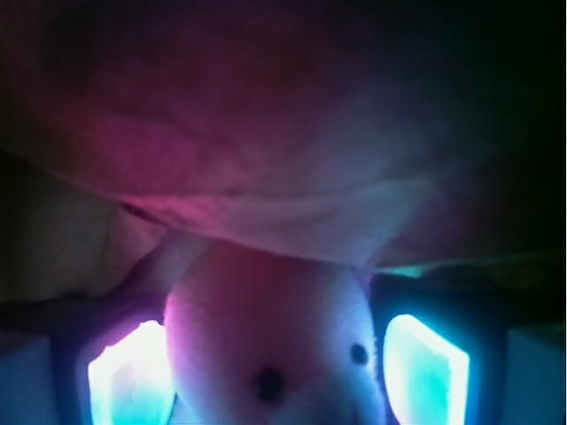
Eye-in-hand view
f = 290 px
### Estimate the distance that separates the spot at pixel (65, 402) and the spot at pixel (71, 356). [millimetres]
8 millimetres

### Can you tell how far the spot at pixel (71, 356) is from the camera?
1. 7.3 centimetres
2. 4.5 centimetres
2

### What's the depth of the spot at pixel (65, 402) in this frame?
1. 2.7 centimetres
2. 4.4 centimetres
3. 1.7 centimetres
2

